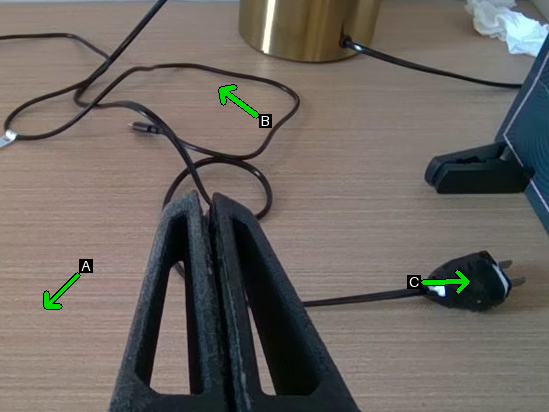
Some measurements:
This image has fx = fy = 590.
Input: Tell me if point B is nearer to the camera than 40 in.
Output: Yes.
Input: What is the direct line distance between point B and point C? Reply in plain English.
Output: In the real scene, point B and point C are separated by 9.5 in, point to point.
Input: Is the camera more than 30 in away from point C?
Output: No.
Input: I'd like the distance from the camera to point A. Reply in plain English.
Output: In camera coordinates, point A has a depth of 12.5 in.
